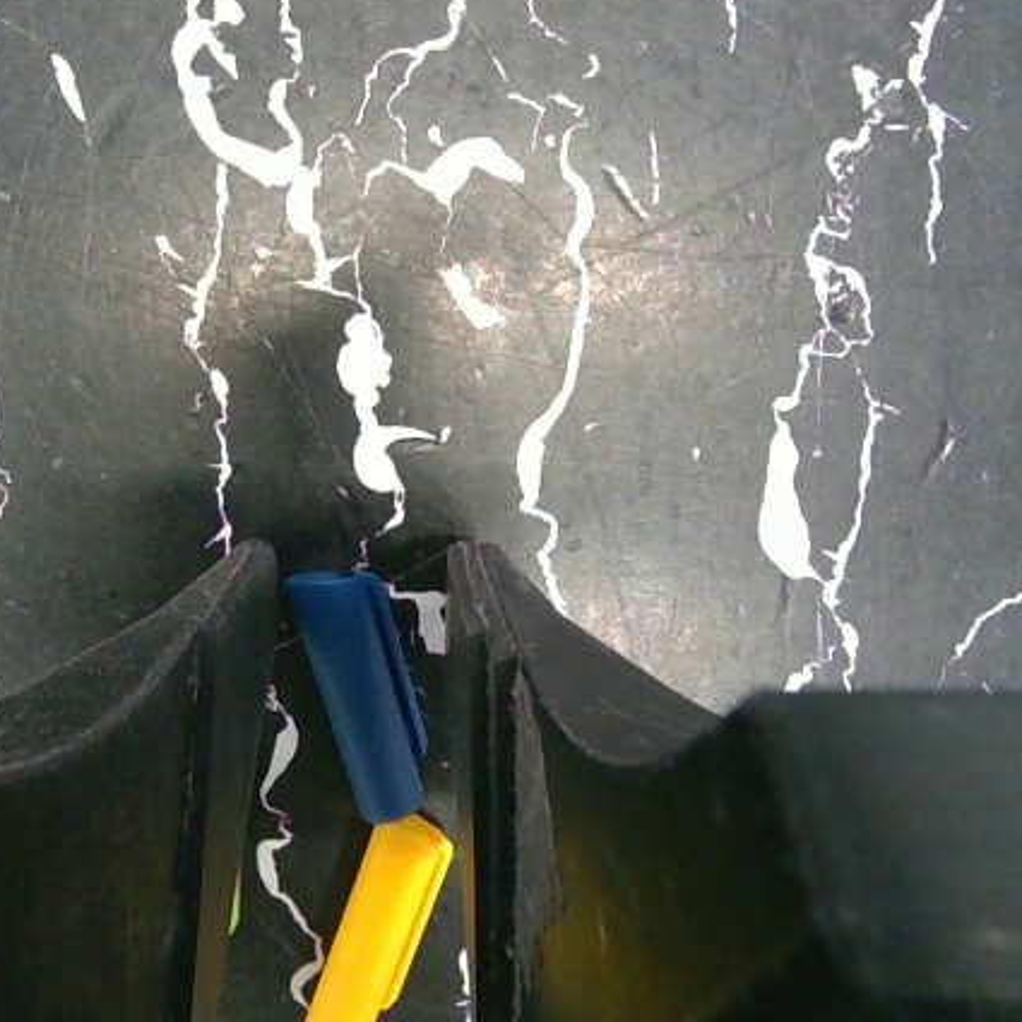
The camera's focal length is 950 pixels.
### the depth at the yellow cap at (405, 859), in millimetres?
Close to 155 millimetres.

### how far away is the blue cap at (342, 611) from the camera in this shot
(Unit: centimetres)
The depth is 14.6 centimetres.

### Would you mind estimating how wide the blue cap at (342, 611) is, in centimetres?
Just about 1.4 centimetres.

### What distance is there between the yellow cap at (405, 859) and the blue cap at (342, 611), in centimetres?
Best guess: 4.4 centimetres.

